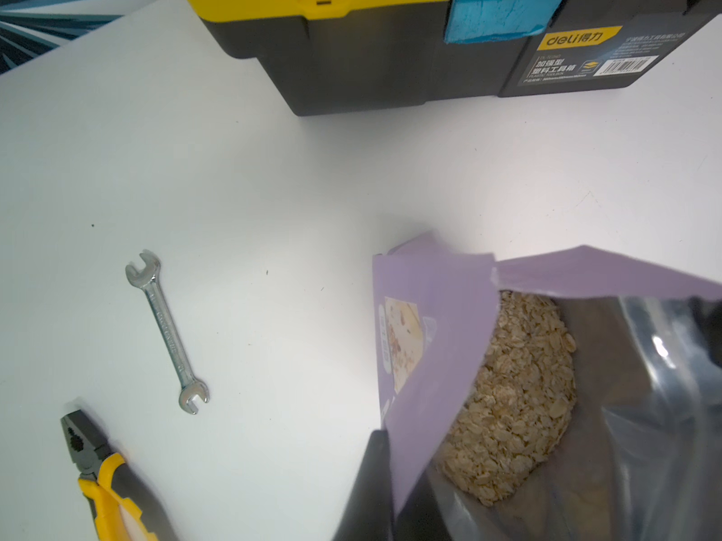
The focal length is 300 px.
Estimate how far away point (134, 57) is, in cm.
30.9
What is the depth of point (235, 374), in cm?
28.8
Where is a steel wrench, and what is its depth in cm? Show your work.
Location: (144, 280)
Edge pixels: (143, 269), (196, 397)
Size in pixels = √((196 - 143)² + (397 - 269)²) = 139 px
Actual size ≈ 12.5 cm
Depth = focal length × actual size / size in pixels = 300 × 12.5 / 139 = 27.0 cm
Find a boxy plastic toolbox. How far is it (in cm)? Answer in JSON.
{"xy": [346, 54], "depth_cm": 20.9}
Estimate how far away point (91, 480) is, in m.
0.269
